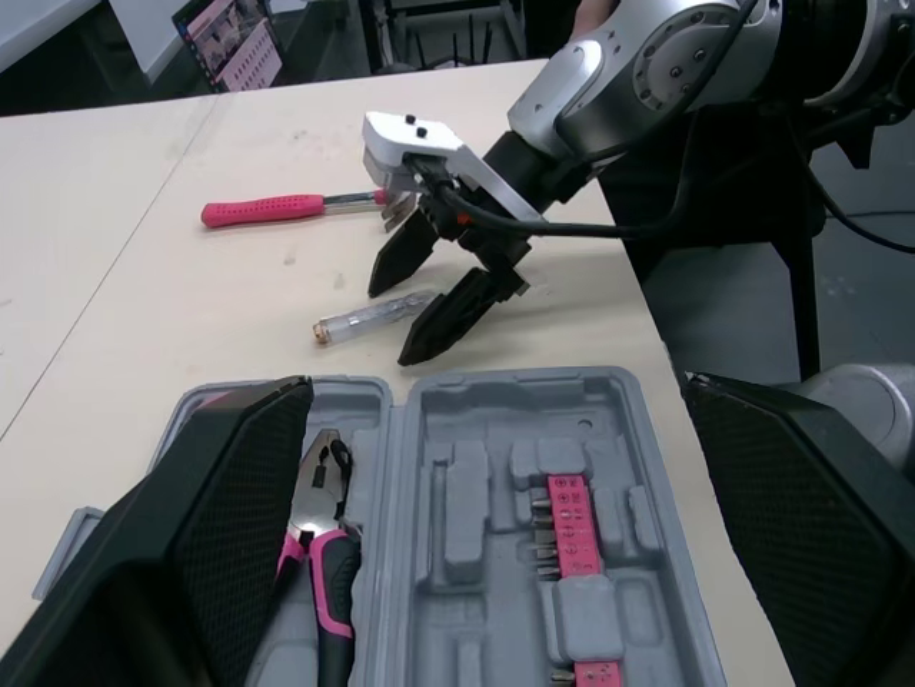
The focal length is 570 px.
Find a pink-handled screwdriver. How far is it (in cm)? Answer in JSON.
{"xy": [280, 208], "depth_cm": 44.7}
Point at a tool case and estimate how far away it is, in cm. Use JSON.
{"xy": [459, 607], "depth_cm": 22.2}
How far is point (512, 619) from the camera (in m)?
0.22
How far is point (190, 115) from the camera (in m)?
0.63
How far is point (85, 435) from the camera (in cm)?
32.4
